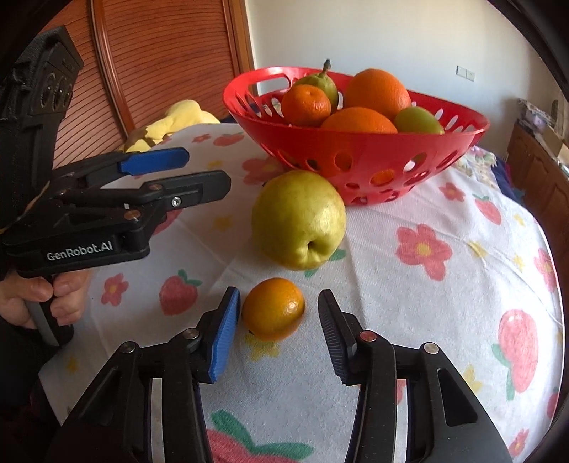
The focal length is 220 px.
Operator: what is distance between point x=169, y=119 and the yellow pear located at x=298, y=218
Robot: approx 0.637 meters
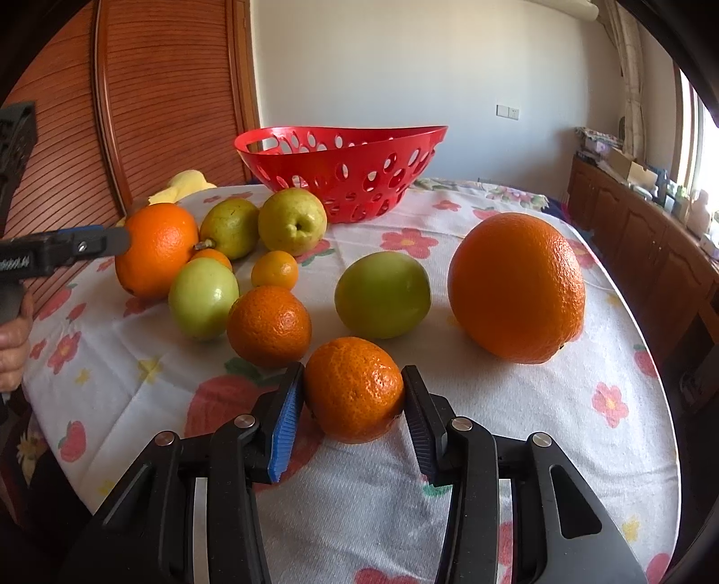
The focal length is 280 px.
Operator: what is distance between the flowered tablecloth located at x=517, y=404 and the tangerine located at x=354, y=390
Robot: approx 0.097 meters
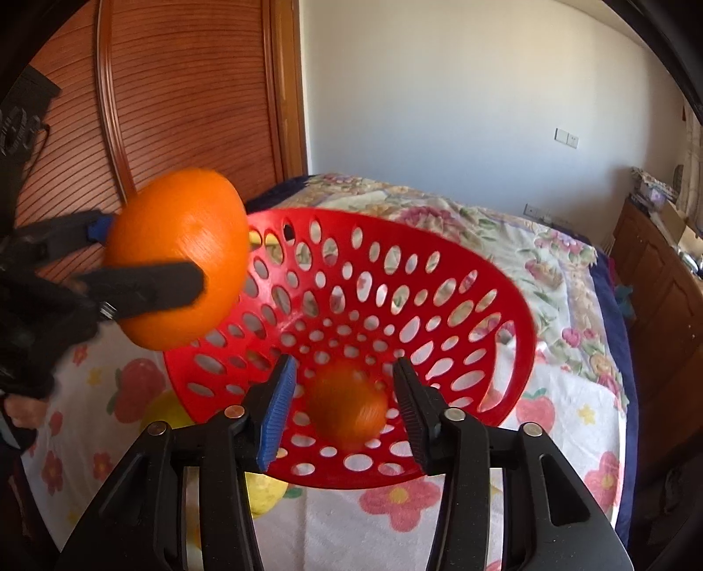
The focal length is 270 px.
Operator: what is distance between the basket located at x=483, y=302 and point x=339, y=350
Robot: approx 0.131 meters
